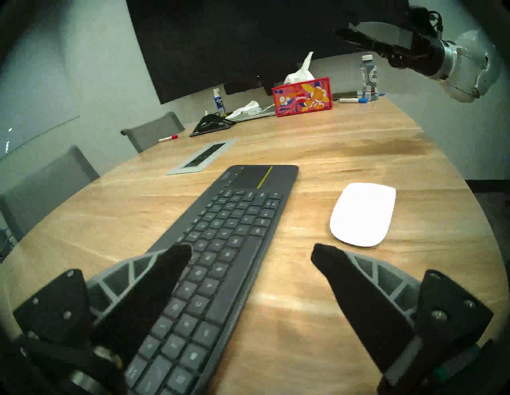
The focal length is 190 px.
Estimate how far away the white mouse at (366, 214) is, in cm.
20.0
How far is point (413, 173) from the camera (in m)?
0.25
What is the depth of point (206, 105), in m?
1.43
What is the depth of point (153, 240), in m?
0.27
